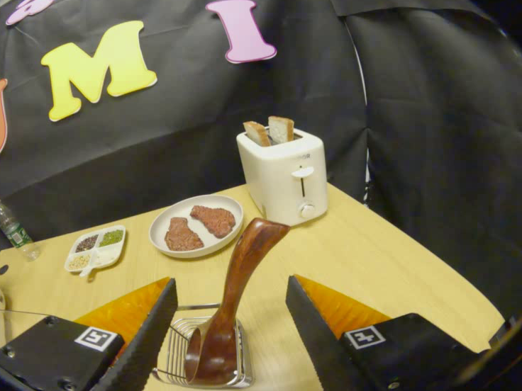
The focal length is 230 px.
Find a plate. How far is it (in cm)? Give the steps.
Pixel: (228, 206)
Opposite edges: (152, 243), (243, 210)
Size in pixels = sqrt((243 - 152)^2 + (243 - 210)^2) = 97 px
Physical size: about 20.0 cm
Depth = focal length * physical size / size in pixels = 230 * 20.0 / 97 = 47.4 cm
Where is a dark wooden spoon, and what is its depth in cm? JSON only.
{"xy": [238, 273], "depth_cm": 15.3}
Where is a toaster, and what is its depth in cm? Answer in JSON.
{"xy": [286, 175], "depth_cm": 34.5}
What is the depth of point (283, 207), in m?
0.381
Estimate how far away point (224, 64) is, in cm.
58.7
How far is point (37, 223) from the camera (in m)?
0.565
